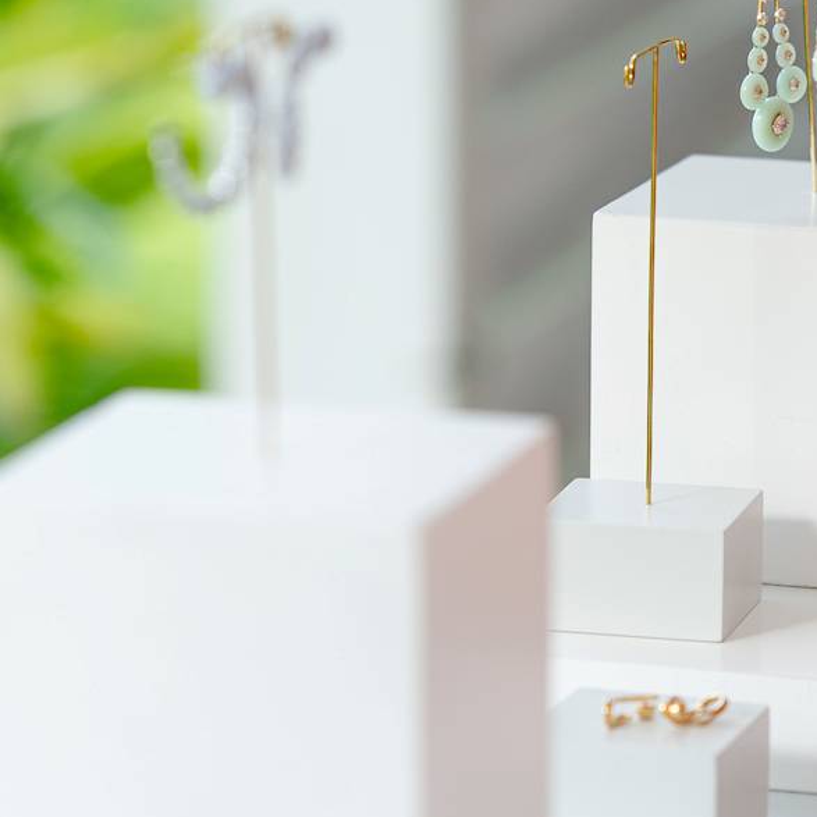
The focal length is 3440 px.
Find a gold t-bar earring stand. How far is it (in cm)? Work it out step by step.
Location: (654, 170)
Opposite edges: (645, 504), (654, 43)
Size in the image = √((654 - 645)² + (504 - 43)²) = 461 px
Physical size ≈ 12.4 cm
Depth = focal length · physical size / size in the image = 3440 · 12.4 / 461 = 92.5 cm
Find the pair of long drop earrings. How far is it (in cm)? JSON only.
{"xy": [777, 34], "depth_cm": 98.9}
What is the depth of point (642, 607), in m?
0.89
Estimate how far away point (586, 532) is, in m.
0.89
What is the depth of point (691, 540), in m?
0.89
